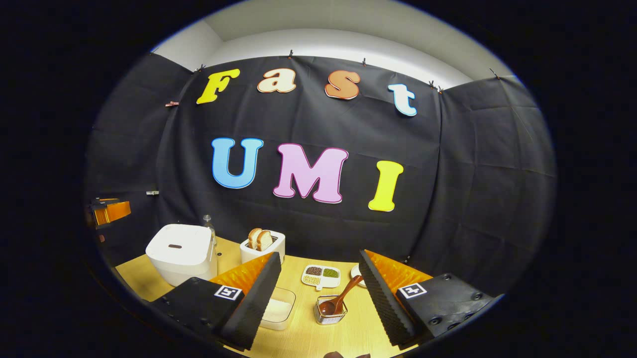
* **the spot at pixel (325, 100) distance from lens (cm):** 78
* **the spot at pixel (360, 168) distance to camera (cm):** 80
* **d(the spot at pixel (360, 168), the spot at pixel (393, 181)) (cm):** 21
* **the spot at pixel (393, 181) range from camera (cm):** 81
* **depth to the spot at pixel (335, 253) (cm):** 84
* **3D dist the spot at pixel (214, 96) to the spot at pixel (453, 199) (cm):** 161
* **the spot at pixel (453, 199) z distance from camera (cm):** 67
